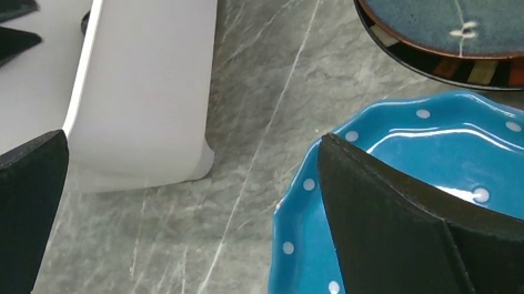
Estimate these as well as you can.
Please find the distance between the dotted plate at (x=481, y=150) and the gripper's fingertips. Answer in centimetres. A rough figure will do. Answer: From the fingertips, the distance to the dotted plate comes to 18 cm.
